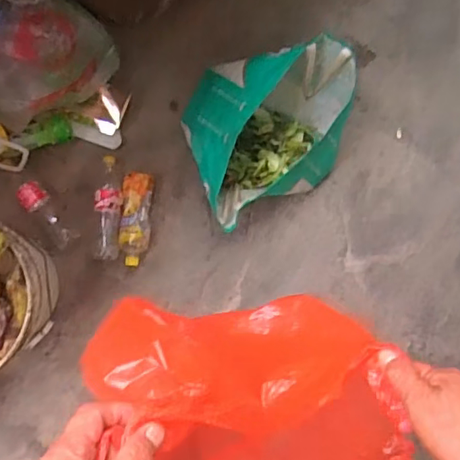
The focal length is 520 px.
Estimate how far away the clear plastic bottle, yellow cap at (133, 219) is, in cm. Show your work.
Endpoints: (138, 172), (132, 267)
Real span ≈ 22.3 cm
Apparent span = √((138 − 132)² + (267 − 172)²) = 95 px
Distance = focal length × real span / apparent span = 520 × 22.3 / 95 = 122.1 cm
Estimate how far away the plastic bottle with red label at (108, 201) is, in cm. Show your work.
Endpoints: (107, 155), (107, 260)
Real span ≈ 24.5 cm
Apparent span = 260 − 155 = 105 px
Distance = focal length × real span / apparent span = 520 × 24.5 / 105 = 121.3 cm
